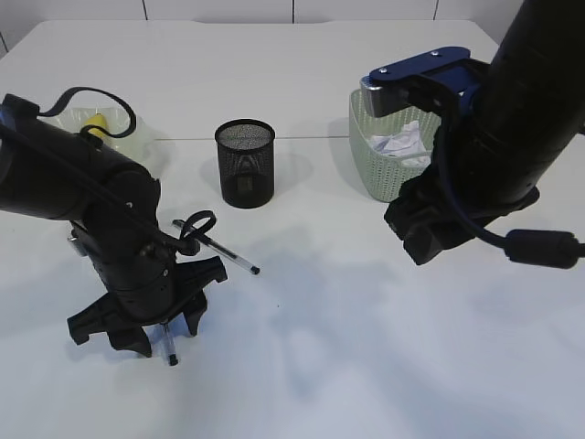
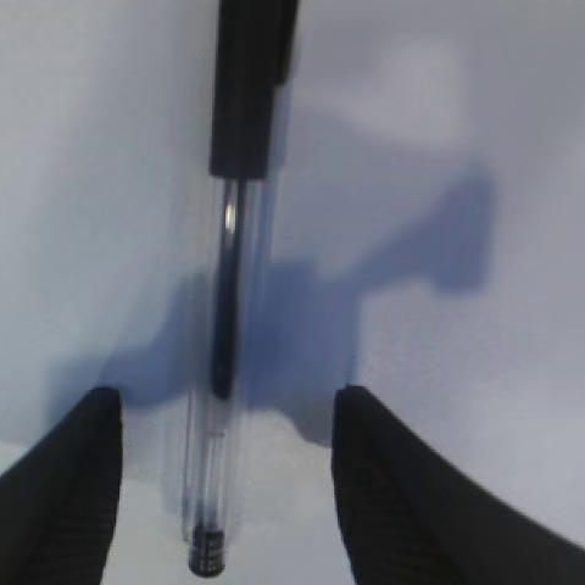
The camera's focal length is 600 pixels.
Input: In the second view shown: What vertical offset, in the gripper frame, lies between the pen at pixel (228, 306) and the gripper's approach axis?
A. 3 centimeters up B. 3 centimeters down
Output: A. 3 centimeters up
